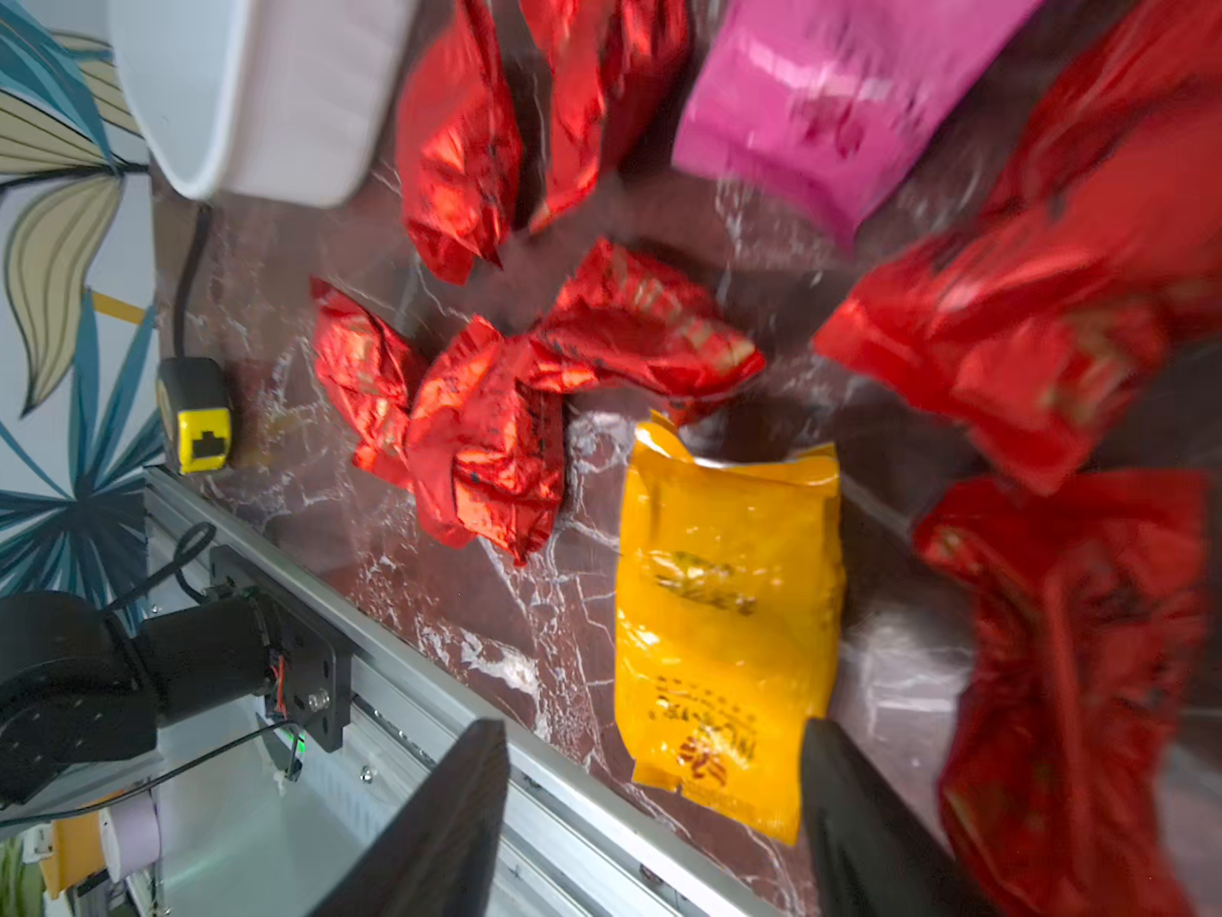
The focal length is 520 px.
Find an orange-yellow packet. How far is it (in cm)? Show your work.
Pixel: (725, 620)
Edge pixels: (616, 621), (839, 640)
Size in pixels = sqrt((839 - 616)**2 + (640 - 621)**2) = 224 px
Actual size ~ 5.4 cm
Distance = focal length * actual size / size in pixels = 520 * 5.4 / 224 = 12.5 cm
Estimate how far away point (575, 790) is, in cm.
21.4
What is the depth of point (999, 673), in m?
0.121
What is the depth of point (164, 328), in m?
0.461
